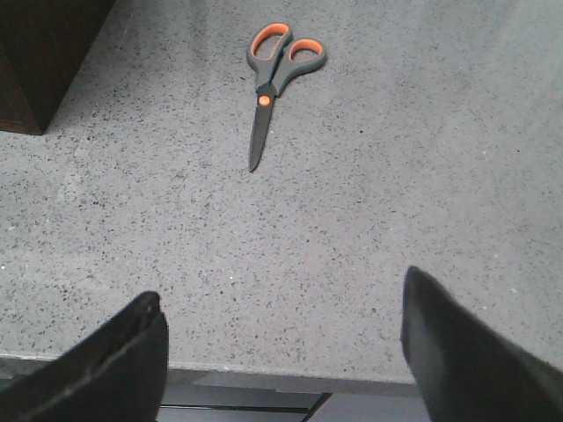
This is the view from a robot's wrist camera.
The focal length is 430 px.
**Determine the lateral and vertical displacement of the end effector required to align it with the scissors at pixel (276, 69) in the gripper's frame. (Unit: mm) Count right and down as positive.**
(-8, -42)

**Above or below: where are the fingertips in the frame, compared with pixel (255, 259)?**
below

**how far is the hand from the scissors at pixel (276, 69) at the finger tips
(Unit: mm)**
352

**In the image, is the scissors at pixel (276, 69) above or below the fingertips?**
above

